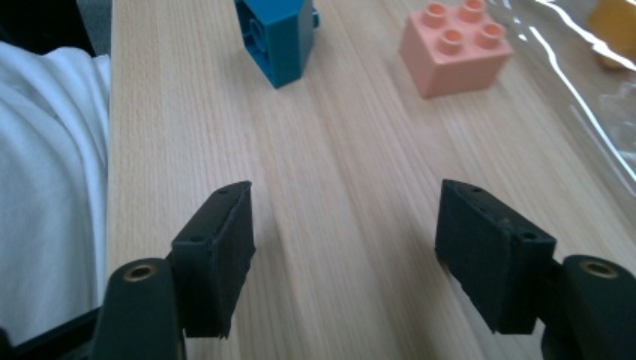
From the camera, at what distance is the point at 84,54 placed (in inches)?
9.13

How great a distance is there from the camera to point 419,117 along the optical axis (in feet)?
0.437

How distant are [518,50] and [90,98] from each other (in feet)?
0.775

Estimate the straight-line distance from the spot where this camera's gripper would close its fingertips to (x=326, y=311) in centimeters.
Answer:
3.6

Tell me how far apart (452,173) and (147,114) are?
0.124 m

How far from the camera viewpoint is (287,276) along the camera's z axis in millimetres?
106

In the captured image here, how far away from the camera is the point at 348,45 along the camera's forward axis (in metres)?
0.153

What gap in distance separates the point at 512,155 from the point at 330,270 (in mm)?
82

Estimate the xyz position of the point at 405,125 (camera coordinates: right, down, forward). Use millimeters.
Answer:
(36, -22, 132)

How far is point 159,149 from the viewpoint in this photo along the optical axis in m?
0.128

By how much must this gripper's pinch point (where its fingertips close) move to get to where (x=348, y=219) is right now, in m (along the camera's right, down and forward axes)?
(0.002, 0.007, 0.002)

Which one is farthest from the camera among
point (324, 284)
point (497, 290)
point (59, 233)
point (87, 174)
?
point (87, 174)

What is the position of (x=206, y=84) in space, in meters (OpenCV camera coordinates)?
(-0.049, -0.042, 0.143)

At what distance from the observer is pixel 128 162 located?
125 millimetres

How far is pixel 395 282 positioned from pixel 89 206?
134 mm

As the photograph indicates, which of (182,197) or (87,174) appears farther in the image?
(87,174)

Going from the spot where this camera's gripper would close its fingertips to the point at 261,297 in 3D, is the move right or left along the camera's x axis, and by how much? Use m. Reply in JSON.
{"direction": "left", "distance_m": 0.026}

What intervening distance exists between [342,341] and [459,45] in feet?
0.360

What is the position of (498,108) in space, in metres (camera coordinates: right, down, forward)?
(0.075, -0.030, 0.135)

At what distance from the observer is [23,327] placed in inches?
4.26

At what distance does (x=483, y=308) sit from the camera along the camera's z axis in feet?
0.238

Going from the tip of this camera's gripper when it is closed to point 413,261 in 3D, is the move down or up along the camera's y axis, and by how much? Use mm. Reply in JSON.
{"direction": "down", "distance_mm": 20}

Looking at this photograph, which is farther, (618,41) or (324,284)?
(618,41)

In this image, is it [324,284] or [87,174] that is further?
[87,174]

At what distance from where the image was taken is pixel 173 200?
11.8cm

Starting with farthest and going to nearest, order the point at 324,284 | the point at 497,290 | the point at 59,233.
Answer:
the point at 59,233 → the point at 324,284 → the point at 497,290

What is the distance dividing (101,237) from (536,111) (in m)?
0.190
